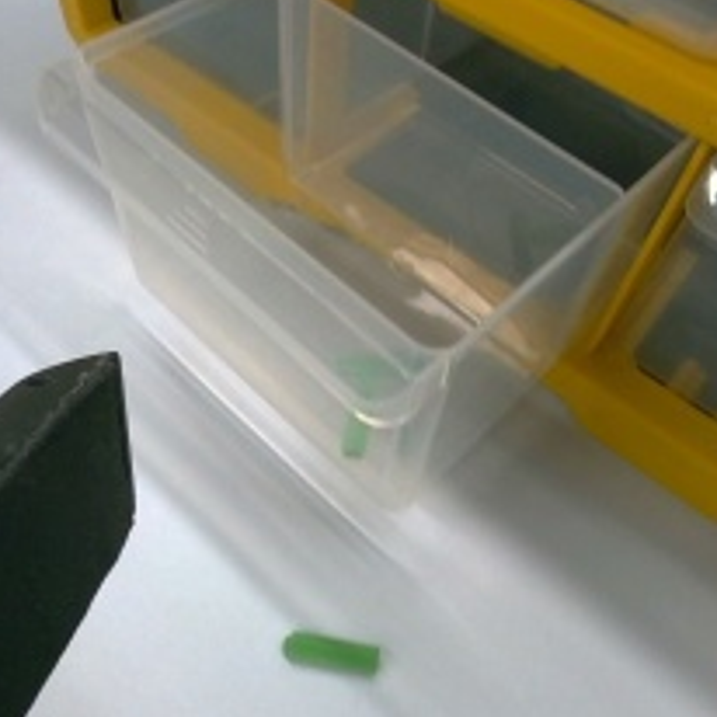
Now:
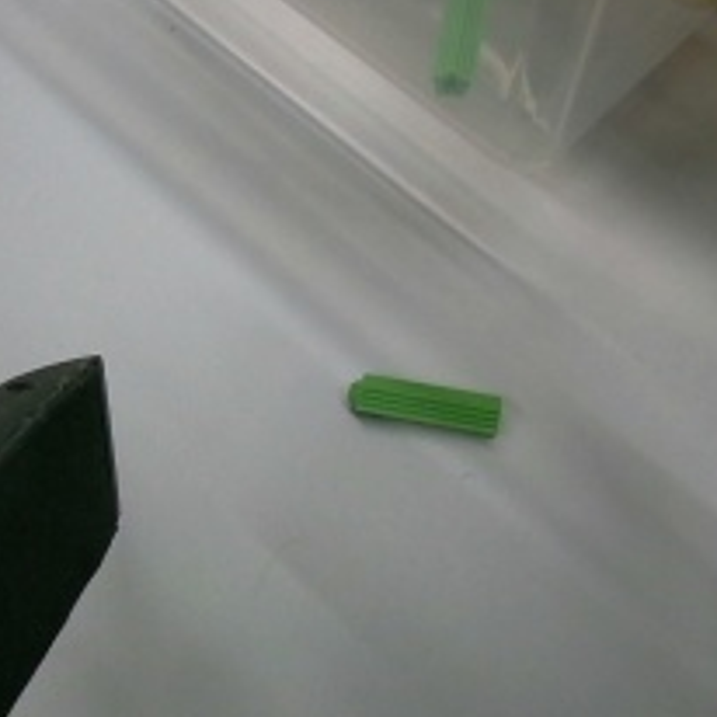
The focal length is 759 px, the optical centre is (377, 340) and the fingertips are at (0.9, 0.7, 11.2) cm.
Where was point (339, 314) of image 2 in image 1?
[278, 586]
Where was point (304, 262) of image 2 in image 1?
[256, 548]
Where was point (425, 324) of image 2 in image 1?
[334, 594]
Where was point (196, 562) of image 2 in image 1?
out of view
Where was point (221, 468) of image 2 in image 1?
[196, 693]
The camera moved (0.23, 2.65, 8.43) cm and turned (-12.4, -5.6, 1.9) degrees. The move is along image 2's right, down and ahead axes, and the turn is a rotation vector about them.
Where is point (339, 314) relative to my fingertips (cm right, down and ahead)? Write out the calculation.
In image 1: (278, 586)
Lens distortion: small
Without the rotation = (278, 586) rotated by (12.4, 5.6, -1.9) degrees = (361, 414)
Disparity in y = 414 - 314 = 100 px
Pixels from centre = 414 - 340 = 74 px
Depth = (focal length * move down - pixels from centre * move ahead) / disparity = (759 * 2.65 - 74 * 8.43) / 100 = (2011.35 - 623.82) / 100 = 1387.53 / 100 = 13.9 cm
Right of the camera = (x - centre x) * depth / focal length = (339 - 377) * 13.9 / 759 = -0.7 cm
Down from the camera = (y - centre y) * depth / focal length = (314 - 340) * 13.9 / 759 = -0.5 cm
From the fingertips = (right, down, depth) - fingertips = (-0.7, -0.5, 13.9) - (0.9, 0.7, 11.2) = (-1.6, -1.2, 2.7) cm
Would closing now pinch that exact spot? no
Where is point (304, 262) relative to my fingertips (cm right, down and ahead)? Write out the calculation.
In image 1: (256, 548)
Lens distortion: small
Without the rotation = (256, 548) rotated by (12.4, 5.6, -1.9) degrees = (338, 380)
Disparity in y = 380 - 262 = 118 px
Pixels from centre = 380 - 340 = 40 px
Depth = (focal length * move down - pixels from centre * move ahead) / disparity = (759 * 2.65 - 40 * 8.43) / 118 = (2011.35 - 337.2) / 118 = 1674.15 / 118 = 14.2 cm
Right of the camera = (x - centre x) * depth / focal length = (304 - 377) * 14.2 / 759 = -1.4 cm
Down from the camera = (y - centre y) * depth / focal length = (262 - 340) * 14.2 / 759 = -1.5 cm
From the fingertips = (right, down, depth) - fingertips = (-1.4, -1.5, 14.2) - (0.9, 0.7, 11.2) = (-2.3, -2.2, 3.0) cm
Would closing now pinch that exact spot? no
